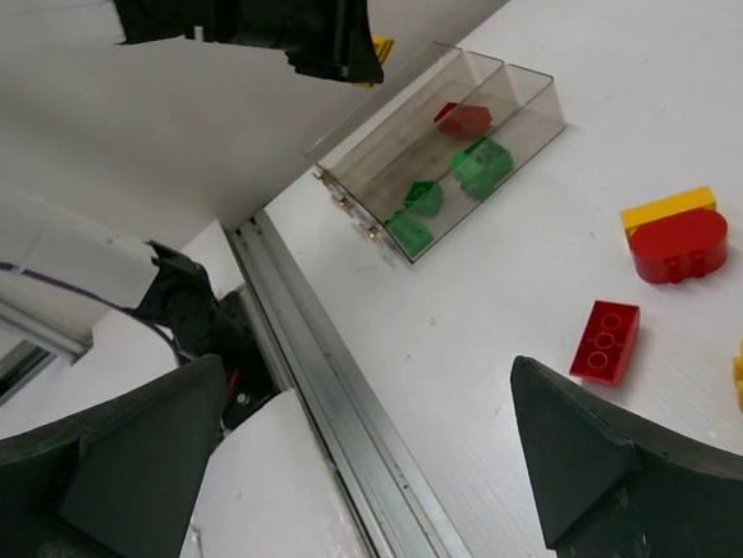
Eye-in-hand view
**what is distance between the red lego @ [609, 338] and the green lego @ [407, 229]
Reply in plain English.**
The distance of the red lego @ [609, 338] from the green lego @ [407, 229] is about 22.3 cm.

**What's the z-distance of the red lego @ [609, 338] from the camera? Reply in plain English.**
The distance between the lens and the red lego @ [609, 338] is 36.0 cm.

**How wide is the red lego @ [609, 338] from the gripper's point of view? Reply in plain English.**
The true width of the red lego @ [609, 338] is 3.4 cm.

